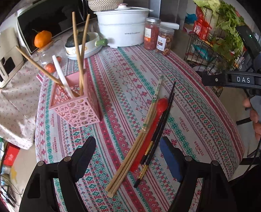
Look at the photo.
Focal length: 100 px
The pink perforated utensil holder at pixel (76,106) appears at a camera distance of 160 millimeters.
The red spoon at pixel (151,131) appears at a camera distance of 214 millimeters.
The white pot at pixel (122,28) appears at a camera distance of 314 millimeters.
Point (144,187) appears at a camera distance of 154 millimeters.
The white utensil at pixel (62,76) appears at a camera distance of 168 millimeters.
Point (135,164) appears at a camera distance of 179 millimeters.
